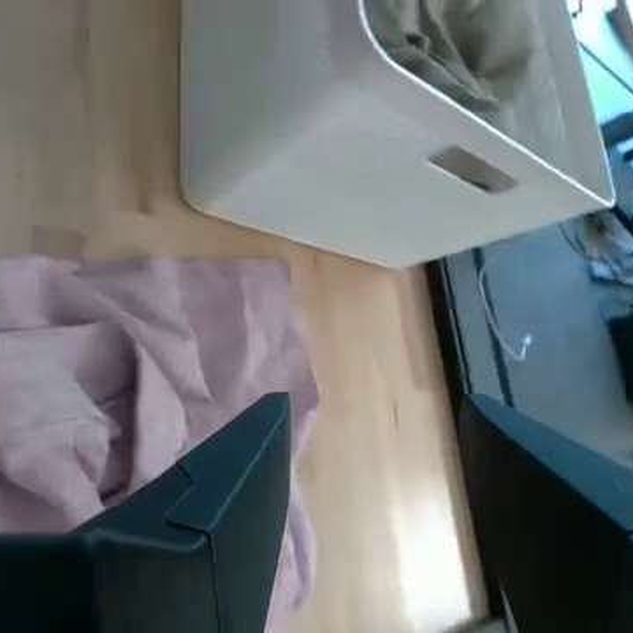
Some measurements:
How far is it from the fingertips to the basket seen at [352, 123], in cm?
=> 25.5 cm
